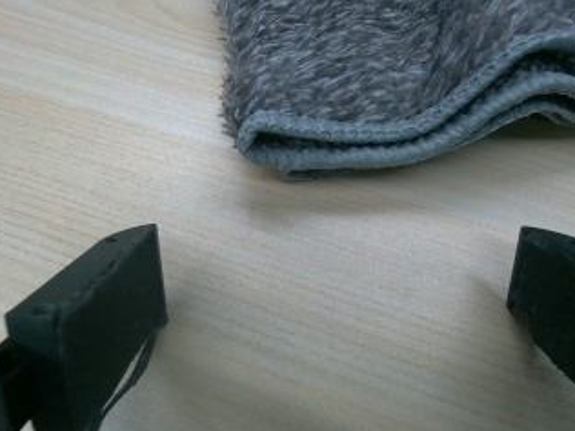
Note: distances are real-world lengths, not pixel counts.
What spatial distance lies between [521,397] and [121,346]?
0.087 metres

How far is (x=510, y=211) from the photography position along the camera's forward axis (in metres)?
0.111

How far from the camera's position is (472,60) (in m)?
0.098

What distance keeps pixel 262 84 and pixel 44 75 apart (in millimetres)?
90

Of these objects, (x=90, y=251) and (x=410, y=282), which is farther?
(x=410, y=282)

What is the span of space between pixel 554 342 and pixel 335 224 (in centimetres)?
5.7

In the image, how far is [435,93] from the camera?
0.341 feet

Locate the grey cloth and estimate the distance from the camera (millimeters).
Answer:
[426,71], 112 millimeters

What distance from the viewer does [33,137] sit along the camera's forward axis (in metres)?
0.129

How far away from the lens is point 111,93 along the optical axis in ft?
0.449

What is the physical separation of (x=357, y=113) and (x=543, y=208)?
2.39 inches

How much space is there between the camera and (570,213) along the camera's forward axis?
11.0cm

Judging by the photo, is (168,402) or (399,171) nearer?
(168,402)

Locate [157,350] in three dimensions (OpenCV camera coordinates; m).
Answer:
(-0.031, 0.033, 0.096)

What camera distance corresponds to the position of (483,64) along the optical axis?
3.71 inches

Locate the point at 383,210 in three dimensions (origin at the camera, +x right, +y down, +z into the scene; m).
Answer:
(0.027, -0.002, 0.112)

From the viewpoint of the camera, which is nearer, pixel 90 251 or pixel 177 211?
pixel 90 251

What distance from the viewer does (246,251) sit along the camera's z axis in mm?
108
